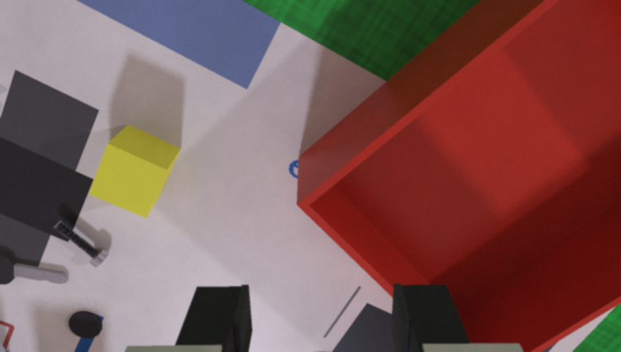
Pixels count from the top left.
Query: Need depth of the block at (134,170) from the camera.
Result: About 242 millimeters from the camera.
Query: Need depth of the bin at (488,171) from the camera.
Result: About 274 millimeters from the camera.
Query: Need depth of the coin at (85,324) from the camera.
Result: About 314 millimeters from the camera.
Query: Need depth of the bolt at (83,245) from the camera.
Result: About 285 millimeters from the camera.
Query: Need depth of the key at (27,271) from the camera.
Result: About 297 millimeters from the camera.
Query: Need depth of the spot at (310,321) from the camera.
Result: About 318 millimeters from the camera.
